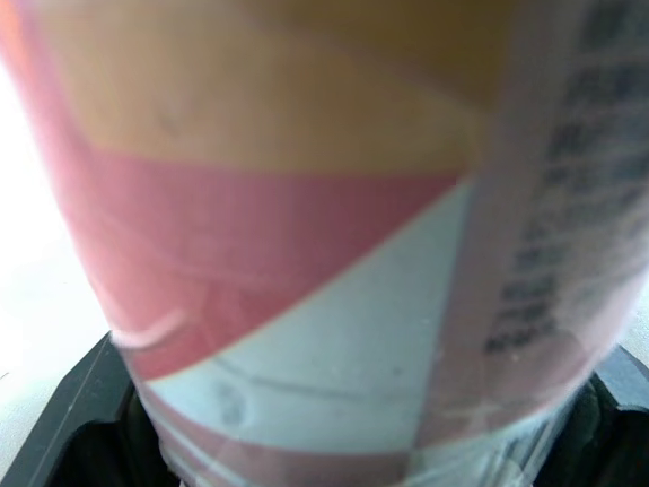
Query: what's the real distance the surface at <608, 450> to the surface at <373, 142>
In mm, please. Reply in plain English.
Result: The 3D distance between the surface at <608, 450> and the surface at <373, 142> comes to 56 mm.
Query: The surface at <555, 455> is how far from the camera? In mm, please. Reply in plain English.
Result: Seen from the camera, the surface at <555, 455> lies at a depth of 68 mm.
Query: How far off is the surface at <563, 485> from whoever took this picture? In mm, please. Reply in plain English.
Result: In camera coordinates, the surface at <563, 485> has a depth of 67 mm.
